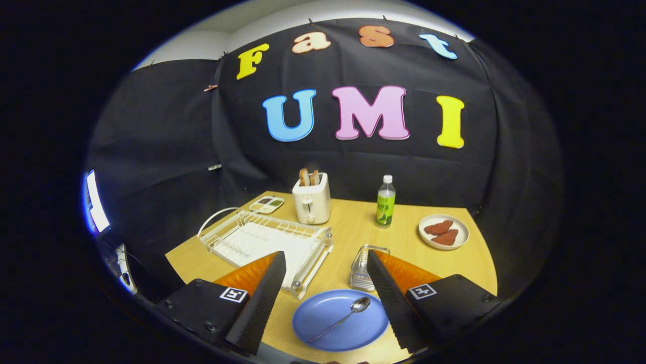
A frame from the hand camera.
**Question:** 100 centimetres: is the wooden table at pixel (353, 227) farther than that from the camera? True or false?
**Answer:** false

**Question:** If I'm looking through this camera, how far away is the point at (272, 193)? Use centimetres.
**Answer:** 91.3 centimetres

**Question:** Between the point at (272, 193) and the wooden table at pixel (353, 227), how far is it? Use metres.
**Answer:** 0.541 metres

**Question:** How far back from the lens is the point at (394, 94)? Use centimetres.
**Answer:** 59.0 centimetres

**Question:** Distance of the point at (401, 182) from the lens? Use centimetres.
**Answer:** 75.4 centimetres

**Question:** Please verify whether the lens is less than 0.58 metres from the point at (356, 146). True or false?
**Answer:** false

